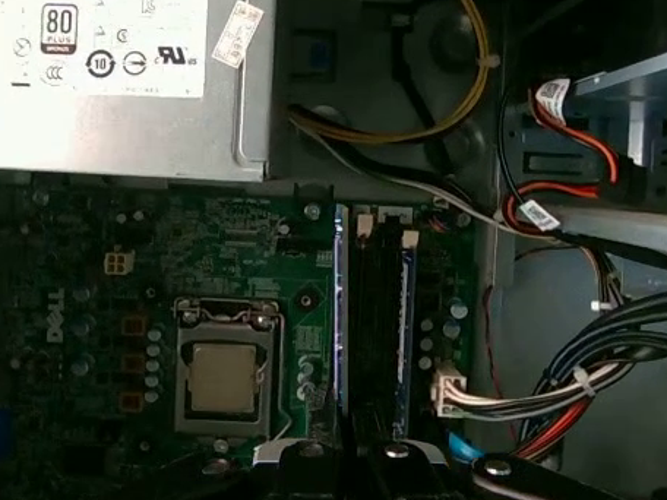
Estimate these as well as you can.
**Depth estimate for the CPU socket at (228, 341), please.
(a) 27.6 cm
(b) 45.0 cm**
a

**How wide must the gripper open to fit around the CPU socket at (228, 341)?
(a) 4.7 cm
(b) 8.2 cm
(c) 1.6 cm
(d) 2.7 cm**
a

